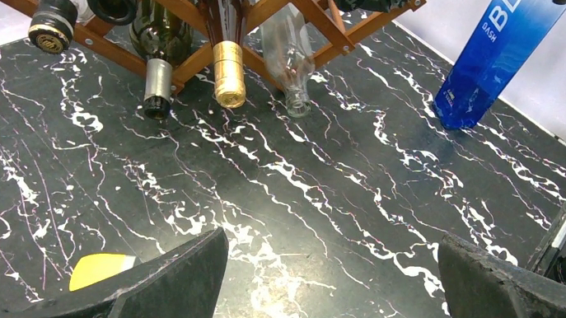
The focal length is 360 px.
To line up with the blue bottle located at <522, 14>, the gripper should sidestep right.
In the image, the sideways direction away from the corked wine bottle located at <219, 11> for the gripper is right.
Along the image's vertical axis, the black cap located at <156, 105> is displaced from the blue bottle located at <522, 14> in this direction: down.
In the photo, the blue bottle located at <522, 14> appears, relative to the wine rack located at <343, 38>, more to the right.
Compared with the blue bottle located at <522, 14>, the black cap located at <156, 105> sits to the left in the photo.
